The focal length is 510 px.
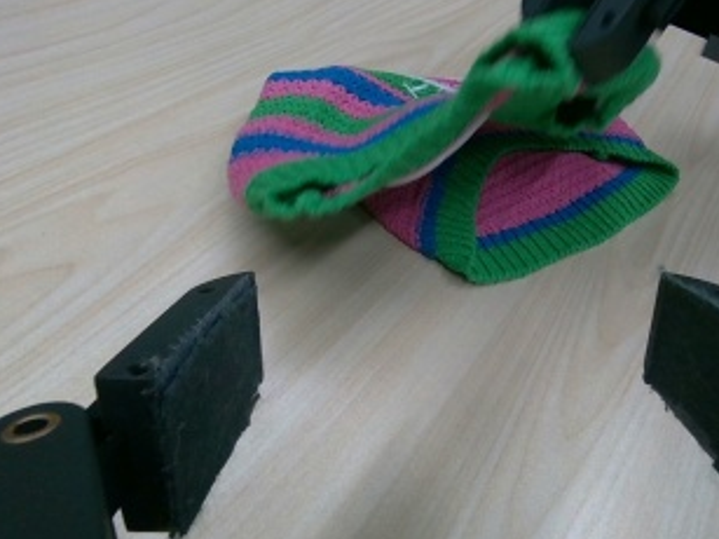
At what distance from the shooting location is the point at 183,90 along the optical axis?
0.26m

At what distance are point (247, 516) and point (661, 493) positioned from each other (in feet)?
0.41

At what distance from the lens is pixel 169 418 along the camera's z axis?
0.231 feet

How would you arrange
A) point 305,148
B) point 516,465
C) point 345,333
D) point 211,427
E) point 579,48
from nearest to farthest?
1. point 211,427
2. point 579,48
3. point 516,465
4. point 345,333
5. point 305,148

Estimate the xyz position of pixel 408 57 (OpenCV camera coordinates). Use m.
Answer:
(0.030, -0.129, 0.308)

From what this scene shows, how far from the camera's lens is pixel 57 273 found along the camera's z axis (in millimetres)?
184

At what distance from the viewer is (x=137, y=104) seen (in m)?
0.25

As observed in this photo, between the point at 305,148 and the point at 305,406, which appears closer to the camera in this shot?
the point at 305,406

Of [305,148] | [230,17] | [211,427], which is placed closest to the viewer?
[211,427]

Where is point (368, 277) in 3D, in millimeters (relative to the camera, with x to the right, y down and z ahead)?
(4, 3, 195)

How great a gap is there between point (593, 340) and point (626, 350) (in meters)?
0.01

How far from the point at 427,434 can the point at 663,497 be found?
7.7 centimetres

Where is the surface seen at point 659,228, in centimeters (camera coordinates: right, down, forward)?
(14.4, -2.0, 23.1)

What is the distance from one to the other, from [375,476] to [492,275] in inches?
3.59

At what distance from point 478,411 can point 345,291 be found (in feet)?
0.21

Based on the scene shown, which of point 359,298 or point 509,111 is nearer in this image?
point 509,111

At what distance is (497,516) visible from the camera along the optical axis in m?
0.14

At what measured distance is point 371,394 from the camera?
0.16m

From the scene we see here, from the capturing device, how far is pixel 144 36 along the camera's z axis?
11.39 inches

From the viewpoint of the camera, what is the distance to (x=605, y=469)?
0.505 ft

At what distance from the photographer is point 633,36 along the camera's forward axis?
0.13m

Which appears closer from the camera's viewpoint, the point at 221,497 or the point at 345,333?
the point at 221,497

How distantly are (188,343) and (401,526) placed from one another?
0.312 ft
